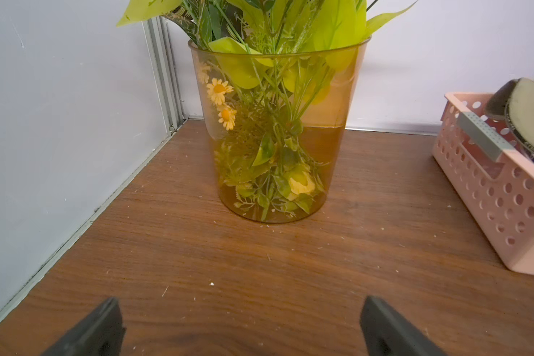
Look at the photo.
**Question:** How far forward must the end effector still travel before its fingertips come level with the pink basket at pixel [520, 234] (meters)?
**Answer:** 0.093 meters.

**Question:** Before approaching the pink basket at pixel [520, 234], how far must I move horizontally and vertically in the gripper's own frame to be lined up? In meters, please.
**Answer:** Right: 0.236 meters; down: 0.050 meters.

